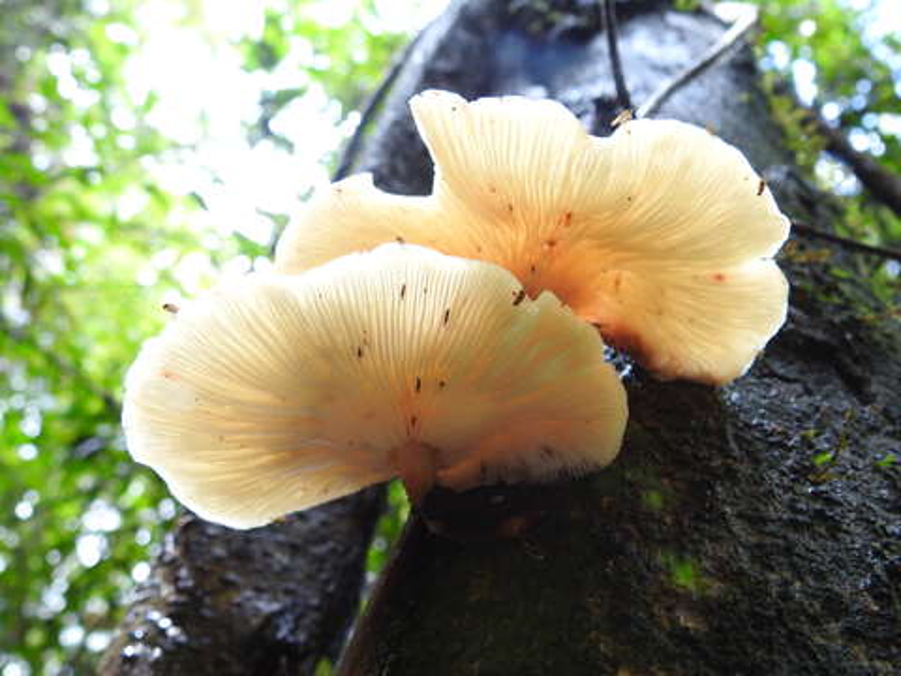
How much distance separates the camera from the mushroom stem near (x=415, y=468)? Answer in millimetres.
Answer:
Looks like 143 mm.
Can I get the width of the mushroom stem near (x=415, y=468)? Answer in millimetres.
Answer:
About 6 mm across.
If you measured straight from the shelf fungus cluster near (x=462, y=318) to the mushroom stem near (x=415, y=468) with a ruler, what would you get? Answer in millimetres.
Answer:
I'd say 28 mm.
